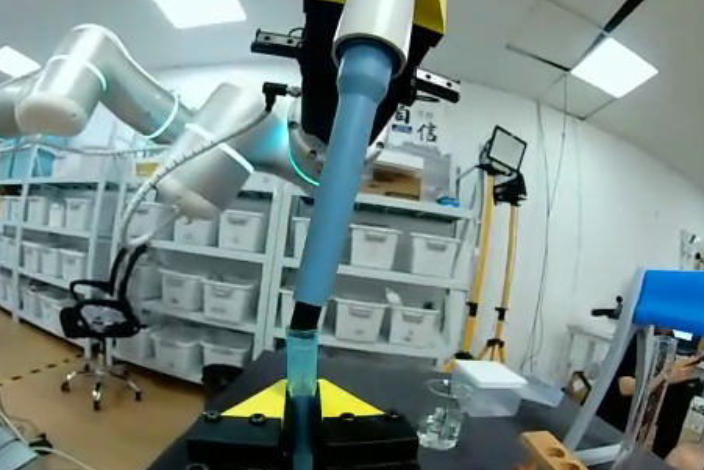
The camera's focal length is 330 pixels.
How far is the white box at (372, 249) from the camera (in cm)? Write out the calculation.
Physical size ≈ 22.9 cm
Endpoints: (371, 268), (375, 227)
Size in the image = sqrt((375 - 371)^2 + (268 - 227)^2) = 41 px
Depth = focal length * physical size / size in the image = 330 * 22.9 / 41 = 184.3 cm
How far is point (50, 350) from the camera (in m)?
1.958
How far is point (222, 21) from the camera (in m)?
1.888
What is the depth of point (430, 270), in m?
1.808
